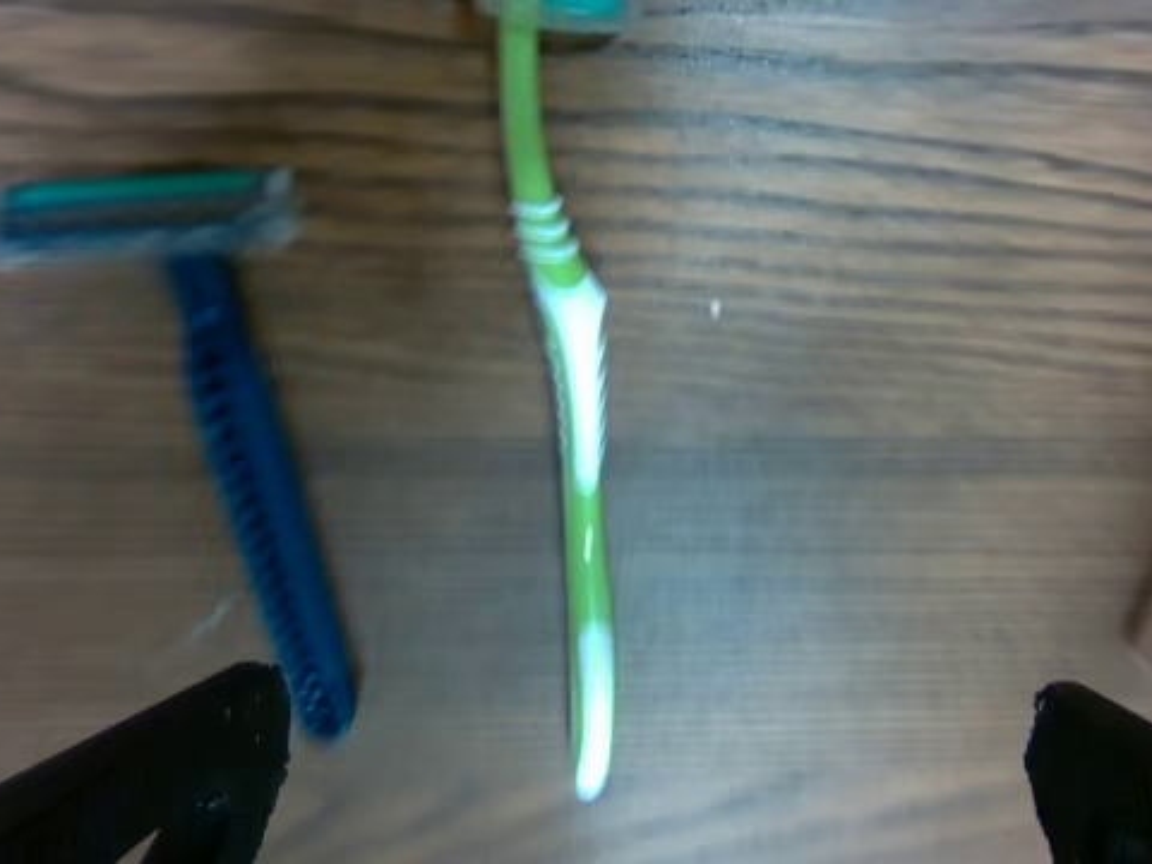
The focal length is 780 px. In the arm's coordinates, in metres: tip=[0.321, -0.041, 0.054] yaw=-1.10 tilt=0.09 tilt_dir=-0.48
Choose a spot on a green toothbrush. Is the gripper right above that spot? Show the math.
Green toothbrush: at (570, 291)
Going straight down, the gripper lands at: (627, 483)
Error right in the picture ≈ -0.010 m
Error up in the picture ≈ 0.039 m
Picture right, in the arm's axes = (cos(yaw), sin(yaw)) = (cos(-1.10), sin(-1.10)) = (0.454, -0.891)
Picture up, in the arm's axes = (-sin(yaw), cos(yaw)) = (0.891, 0.454)
Move = error right * picture right + error up * picture up = -0.010 * (0.454, -0.891) + 0.039 * (0.891, 0.454) = (0.030, 0.027) m
Goal = tip + move = (0.321, -0.041) + (0.030, 0.027) = (0.351, -0.014) m
Distance to move = sqrt(0.030^2 + 0.027^2) = 0.040 m
Lined up (within 0.02 m)? 0.040 >= 0.02, so no
